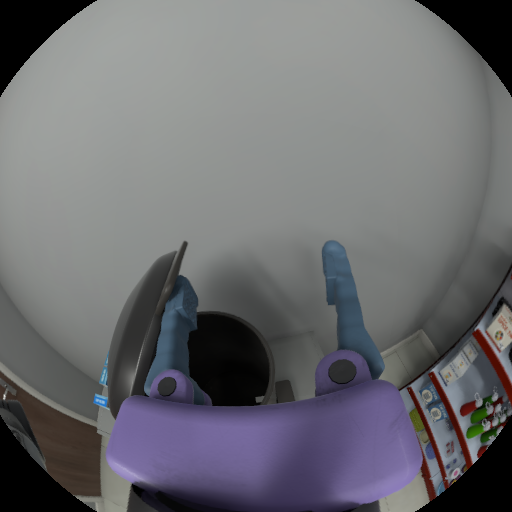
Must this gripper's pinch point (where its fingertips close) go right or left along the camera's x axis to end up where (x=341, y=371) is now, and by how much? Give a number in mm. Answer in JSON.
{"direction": "right", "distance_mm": 28}

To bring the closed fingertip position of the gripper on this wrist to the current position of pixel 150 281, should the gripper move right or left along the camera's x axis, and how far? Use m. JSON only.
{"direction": "left", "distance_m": 0.089}

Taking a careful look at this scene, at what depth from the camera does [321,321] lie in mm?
622

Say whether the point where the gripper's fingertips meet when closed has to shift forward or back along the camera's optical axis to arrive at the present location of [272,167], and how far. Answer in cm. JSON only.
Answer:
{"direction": "forward", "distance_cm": 18.2}

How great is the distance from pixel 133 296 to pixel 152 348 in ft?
0.208

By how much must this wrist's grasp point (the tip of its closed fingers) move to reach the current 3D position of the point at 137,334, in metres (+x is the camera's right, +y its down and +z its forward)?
(-0.083, 0.041, -0.035)

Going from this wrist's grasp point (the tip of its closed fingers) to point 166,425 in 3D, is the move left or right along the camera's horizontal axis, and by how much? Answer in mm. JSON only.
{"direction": "left", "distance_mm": 23}

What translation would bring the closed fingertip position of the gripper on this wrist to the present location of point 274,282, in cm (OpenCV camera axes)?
(4.9, 5.6, 33.9)

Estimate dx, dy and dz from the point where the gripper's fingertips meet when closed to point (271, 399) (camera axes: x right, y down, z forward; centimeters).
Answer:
(2.6, 22.2, 9.8)

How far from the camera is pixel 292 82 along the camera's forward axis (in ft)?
0.733

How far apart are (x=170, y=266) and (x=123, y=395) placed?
0.118 meters

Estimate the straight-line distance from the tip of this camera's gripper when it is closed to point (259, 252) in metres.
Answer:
0.283

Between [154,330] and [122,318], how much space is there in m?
0.055

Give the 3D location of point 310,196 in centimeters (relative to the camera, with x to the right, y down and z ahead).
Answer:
(11.5, -12.6, 35.9)

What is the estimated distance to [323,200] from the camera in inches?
14.46

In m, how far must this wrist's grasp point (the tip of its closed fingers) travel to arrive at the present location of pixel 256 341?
0.236

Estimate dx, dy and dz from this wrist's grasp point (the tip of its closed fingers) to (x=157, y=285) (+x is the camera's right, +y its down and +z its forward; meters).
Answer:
(-0.079, 0.010, -0.005)

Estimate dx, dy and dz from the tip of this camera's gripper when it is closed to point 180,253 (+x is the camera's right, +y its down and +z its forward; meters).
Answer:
(-0.061, -0.016, 0.005)

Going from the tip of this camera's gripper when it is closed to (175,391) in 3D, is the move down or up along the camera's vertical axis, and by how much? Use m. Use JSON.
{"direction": "down", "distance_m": 0.037}

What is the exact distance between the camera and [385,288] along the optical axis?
0.595m
